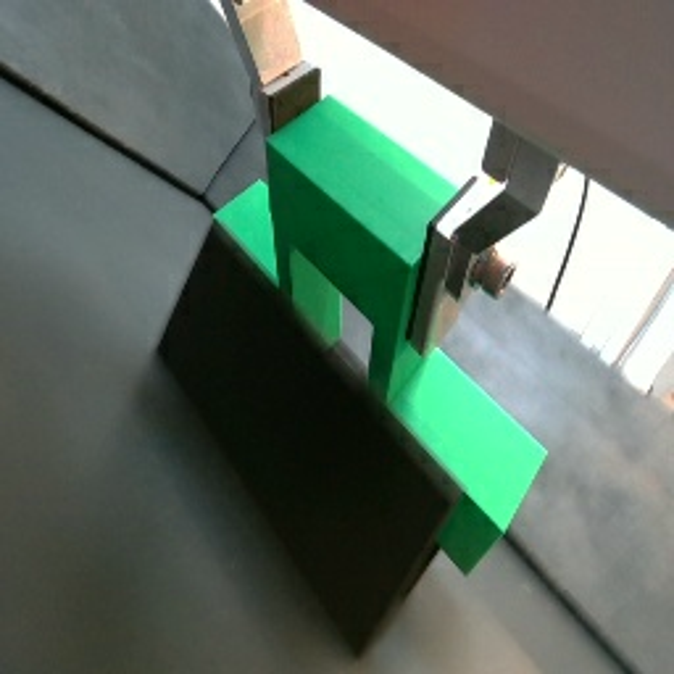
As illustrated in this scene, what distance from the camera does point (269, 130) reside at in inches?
5.43

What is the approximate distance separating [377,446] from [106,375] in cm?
9.3

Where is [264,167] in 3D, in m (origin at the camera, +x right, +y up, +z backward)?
(-0.083, 0.167, -0.530)

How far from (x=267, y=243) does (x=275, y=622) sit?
0.123 meters

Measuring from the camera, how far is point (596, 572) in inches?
11.86

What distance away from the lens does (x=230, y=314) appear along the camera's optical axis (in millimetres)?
157

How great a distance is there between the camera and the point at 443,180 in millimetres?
129

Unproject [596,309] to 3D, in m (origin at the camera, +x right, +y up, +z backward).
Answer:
(0.345, 0.030, -0.528)

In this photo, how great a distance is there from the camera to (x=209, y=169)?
50.6 centimetres

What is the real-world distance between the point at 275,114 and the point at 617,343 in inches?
20.07

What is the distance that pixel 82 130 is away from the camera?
0.372m

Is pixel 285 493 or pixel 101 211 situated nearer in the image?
pixel 285 493

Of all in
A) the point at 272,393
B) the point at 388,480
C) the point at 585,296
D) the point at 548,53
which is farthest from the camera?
the point at 585,296

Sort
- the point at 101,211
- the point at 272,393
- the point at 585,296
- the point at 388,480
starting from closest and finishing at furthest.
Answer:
the point at 388,480, the point at 272,393, the point at 101,211, the point at 585,296

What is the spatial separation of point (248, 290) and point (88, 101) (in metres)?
0.321

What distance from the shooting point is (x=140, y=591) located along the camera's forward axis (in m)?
0.092

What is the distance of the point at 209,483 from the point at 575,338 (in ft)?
1.301

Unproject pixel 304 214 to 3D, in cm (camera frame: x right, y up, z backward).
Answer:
(-0.8, 3.2, -13.9)

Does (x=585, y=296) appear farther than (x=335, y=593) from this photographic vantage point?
Yes

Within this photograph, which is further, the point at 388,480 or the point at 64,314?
the point at 64,314

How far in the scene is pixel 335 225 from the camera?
0.422 ft

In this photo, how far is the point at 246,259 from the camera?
15.7cm

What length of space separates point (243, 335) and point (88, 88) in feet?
1.089
